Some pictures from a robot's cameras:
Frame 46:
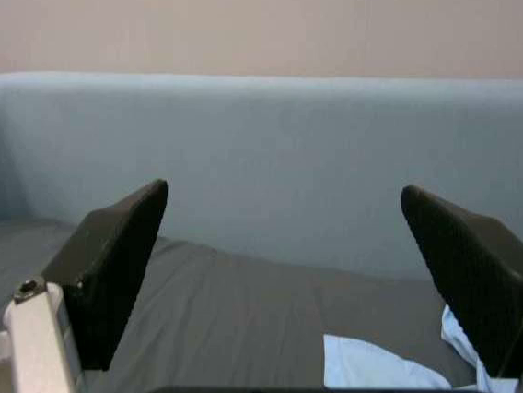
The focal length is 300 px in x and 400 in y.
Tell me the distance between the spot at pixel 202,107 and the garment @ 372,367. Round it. About 43 centimeters
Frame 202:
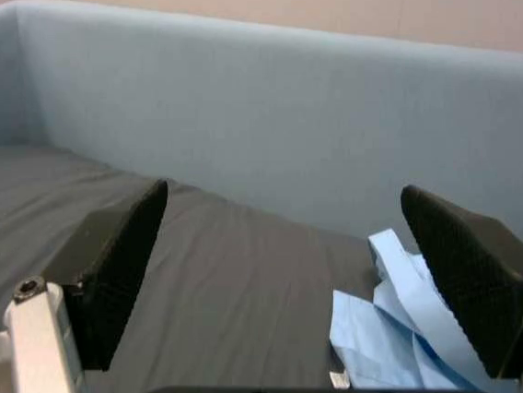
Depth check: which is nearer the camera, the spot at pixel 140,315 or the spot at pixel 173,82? The spot at pixel 140,315
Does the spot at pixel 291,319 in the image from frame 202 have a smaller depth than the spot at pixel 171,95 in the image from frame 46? Yes
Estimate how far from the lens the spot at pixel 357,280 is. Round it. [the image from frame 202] About 50 centimeters
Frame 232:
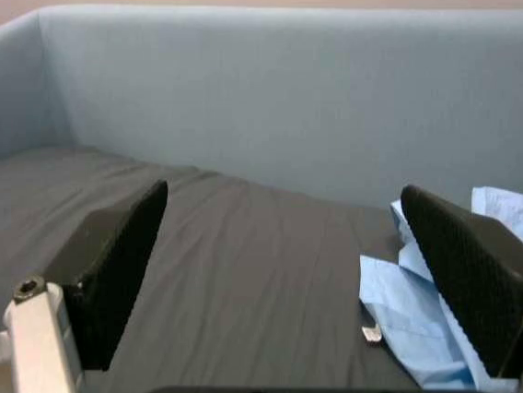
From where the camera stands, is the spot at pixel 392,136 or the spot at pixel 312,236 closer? The spot at pixel 312,236
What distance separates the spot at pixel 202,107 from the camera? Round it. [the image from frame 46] About 55 centimeters
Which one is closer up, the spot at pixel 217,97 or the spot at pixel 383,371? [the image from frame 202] The spot at pixel 383,371
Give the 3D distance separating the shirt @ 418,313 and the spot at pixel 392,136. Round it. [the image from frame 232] About 44 centimeters
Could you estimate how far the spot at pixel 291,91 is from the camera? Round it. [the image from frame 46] About 51 centimeters
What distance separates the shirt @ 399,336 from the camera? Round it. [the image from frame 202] About 40 centimeters
